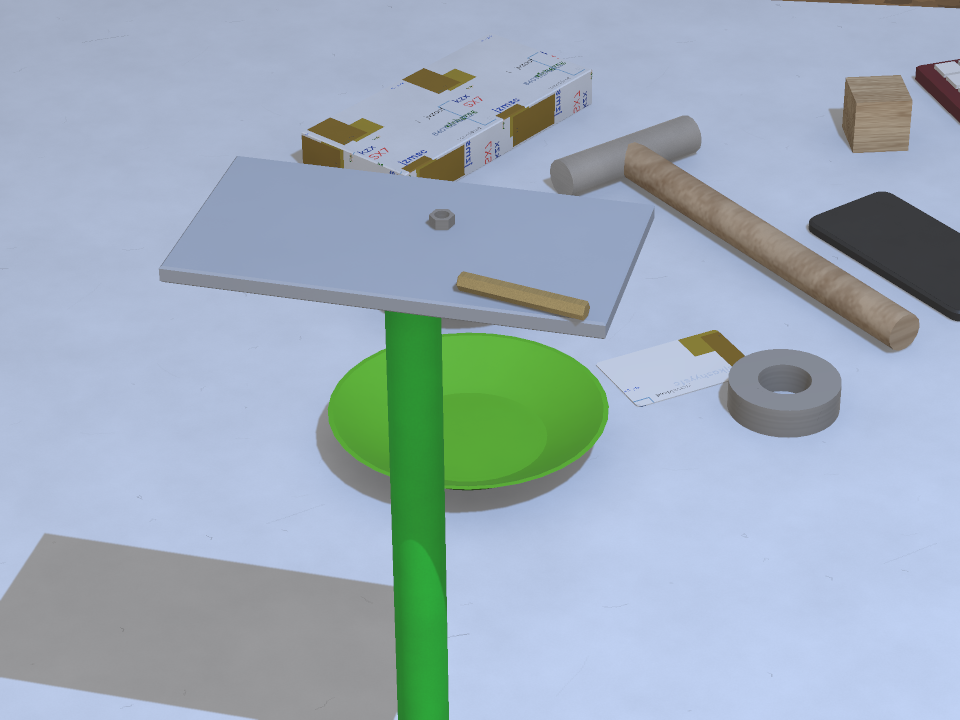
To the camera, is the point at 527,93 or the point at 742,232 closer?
the point at 742,232

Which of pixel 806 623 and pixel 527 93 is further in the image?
pixel 527 93

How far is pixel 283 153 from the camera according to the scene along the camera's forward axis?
1.889 metres

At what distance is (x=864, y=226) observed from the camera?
178.1 cm

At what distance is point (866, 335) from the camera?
5.525 ft

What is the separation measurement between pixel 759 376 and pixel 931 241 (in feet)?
0.700

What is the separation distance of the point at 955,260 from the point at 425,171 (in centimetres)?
35.6

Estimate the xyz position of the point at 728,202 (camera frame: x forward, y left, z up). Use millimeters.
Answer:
(1774, -162, 103)

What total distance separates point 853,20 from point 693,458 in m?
0.600

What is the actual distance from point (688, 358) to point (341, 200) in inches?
20.12

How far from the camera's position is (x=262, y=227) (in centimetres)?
117.3

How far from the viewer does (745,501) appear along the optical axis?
153.7cm

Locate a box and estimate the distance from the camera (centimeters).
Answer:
(453, 113), 187.7 centimeters

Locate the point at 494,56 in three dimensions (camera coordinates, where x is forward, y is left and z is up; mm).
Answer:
(1951, -10, 218)

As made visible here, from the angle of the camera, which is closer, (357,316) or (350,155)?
(357,316)

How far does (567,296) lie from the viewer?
1109 mm

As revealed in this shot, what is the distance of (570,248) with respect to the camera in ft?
3.790

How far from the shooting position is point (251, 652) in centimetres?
142.7
